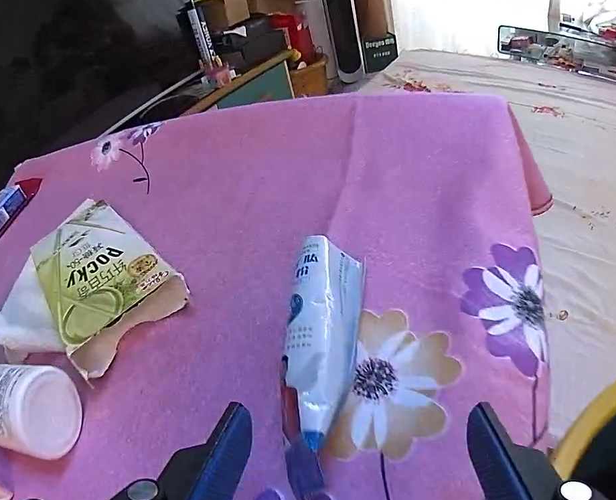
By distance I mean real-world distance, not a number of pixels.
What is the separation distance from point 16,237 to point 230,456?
1.385ft

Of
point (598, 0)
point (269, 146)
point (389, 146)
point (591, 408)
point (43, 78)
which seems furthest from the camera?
point (598, 0)

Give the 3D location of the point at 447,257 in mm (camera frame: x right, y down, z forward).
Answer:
(70, 3, 200)

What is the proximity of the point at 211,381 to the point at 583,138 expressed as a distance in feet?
4.848

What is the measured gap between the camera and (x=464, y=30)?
7.148 feet

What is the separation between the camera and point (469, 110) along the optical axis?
0.906ft

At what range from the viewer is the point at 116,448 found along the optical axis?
6.63 inches

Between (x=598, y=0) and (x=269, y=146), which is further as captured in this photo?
(x=598, y=0)

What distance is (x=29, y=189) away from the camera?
0.440 metres

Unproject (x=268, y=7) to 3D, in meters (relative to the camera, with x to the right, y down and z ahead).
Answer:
(-0.241, -1.278, 1.883)

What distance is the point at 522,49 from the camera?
1.862 meters

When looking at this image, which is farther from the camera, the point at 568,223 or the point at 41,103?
the point at 41,103

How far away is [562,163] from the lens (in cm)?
108.2

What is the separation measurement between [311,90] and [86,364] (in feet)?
7.077

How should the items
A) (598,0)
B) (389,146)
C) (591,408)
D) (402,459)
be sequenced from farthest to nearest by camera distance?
1. (598,0)
2. (389,146)
3. (591,408)
4. (402,459)

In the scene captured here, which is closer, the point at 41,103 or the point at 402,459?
the point at 402,459

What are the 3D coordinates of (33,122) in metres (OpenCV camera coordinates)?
(-1.061, -0.526, 1.277)

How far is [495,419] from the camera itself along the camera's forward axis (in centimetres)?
9.2

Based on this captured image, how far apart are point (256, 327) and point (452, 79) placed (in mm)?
1837

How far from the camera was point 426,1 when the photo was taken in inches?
85.88

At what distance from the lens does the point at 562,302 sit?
72.6cm

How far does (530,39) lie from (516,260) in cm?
232.4

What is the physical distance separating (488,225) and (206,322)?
15.9 centimetres
